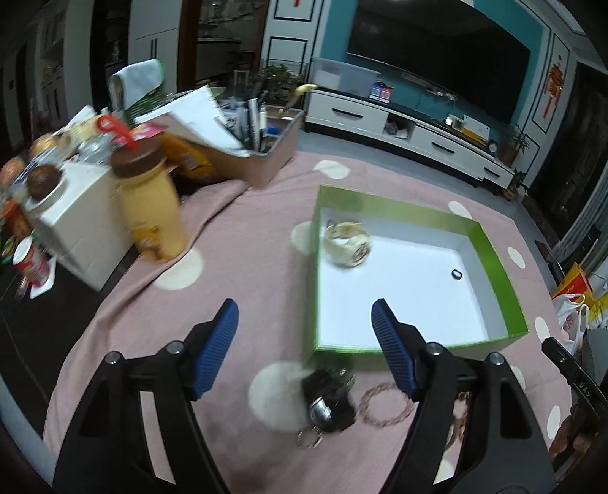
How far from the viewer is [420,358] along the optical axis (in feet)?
0.229

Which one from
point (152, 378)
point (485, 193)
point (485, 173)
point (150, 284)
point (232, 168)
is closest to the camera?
point (152, 378)

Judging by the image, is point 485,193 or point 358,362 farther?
point 485,193

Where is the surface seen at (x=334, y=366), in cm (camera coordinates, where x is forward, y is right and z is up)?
(18.6, 2.8, -11.2)

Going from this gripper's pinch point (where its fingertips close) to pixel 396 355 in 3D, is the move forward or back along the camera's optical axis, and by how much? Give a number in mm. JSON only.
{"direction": "back", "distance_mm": 51}

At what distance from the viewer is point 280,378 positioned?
19.1 cm

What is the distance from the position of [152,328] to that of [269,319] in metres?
0.129

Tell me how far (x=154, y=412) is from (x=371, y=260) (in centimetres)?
31.6

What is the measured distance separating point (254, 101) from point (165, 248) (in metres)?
0.269

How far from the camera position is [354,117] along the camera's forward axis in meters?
1.562

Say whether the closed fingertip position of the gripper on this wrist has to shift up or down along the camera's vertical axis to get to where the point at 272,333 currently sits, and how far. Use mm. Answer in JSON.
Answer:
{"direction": "down", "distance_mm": 58}

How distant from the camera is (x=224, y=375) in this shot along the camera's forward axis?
18.3cm

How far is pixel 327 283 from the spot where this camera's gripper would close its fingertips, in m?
0.146

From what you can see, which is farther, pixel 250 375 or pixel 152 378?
pixel 250 375

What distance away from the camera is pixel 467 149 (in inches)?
59.04

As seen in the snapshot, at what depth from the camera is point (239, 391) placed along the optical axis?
175mm

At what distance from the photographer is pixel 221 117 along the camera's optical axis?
0.344 m

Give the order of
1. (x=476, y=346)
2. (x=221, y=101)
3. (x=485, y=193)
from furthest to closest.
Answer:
(x=485, y=193) > (x=221, y=101) > (x=476, y=346)

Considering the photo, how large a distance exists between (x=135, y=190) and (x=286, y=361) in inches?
8.79

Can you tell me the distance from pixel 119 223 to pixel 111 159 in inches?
3.72

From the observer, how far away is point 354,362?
0.566 feet

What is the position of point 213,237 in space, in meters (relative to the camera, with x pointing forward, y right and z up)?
(0.294, -0.119, 0.005)

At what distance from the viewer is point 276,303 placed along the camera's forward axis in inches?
9.72

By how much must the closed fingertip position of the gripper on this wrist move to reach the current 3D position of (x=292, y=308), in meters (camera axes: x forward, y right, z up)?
(0.116, -0.012, -0.038)

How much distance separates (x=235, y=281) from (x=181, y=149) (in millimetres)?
192

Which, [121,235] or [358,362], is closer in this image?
[358,362]

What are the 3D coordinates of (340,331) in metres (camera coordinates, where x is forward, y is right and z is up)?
(0.233, 0.039, -0.096)
